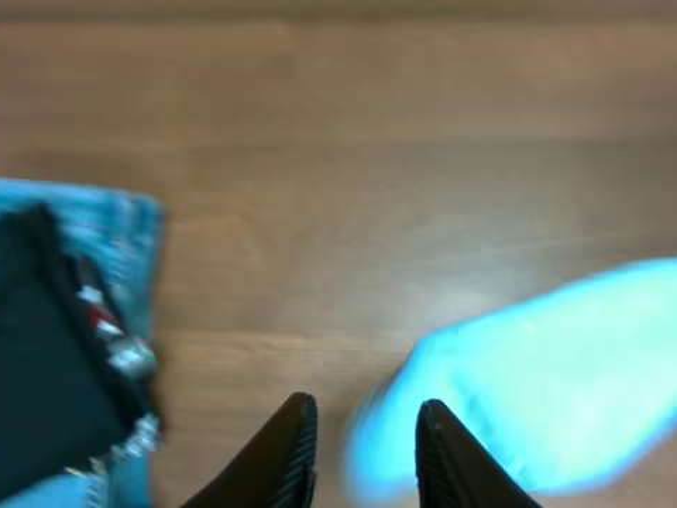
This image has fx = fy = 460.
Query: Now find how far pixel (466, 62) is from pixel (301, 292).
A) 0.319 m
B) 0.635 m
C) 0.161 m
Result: A)
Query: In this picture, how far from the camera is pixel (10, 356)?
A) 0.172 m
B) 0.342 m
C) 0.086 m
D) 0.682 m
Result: B)
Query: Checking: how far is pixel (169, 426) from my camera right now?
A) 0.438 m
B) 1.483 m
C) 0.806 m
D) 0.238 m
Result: A)
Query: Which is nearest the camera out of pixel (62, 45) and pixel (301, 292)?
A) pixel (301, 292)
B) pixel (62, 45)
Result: A)
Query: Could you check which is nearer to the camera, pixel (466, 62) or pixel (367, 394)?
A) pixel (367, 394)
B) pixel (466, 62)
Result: A)
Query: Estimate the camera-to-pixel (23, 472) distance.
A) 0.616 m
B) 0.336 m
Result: B)
